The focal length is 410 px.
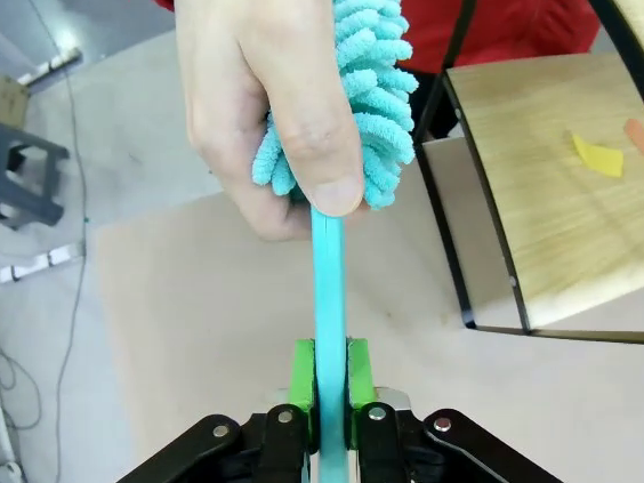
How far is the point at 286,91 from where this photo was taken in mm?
111

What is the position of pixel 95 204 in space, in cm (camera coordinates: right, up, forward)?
(-88.9, 14.5, 145.8)

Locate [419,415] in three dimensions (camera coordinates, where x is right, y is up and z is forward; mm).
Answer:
(102, -180, 397)

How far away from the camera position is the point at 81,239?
4.701 ft

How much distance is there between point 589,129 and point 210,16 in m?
0.293

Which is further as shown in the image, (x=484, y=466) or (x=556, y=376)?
(x=556, y=376)

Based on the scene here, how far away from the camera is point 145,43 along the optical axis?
62.58 inches

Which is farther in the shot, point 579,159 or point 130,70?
point 130,70

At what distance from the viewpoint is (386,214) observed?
0.437m

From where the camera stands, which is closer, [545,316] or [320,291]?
[320,291]

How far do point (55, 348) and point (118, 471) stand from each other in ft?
1.743

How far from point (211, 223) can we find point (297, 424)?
1.229ft

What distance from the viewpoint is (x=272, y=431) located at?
9.7 cm

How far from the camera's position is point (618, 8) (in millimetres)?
100

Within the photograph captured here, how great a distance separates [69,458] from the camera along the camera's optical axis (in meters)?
1.258

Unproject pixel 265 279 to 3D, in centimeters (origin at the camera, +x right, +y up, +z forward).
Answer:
(-6.0, -4.0, 43.4)

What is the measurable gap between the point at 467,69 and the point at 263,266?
0.279m

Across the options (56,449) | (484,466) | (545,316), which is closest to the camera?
(484,466)

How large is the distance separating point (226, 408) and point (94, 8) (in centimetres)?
212.6

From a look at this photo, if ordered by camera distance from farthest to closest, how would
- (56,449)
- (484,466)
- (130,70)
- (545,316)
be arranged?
1. (130,70)
2. (56,449)
3. (545,316)
4. (484,466)

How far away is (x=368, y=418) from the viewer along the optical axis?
10.2cm

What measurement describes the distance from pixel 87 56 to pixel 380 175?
203.5 centimetres

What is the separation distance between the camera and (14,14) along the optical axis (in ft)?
5.588
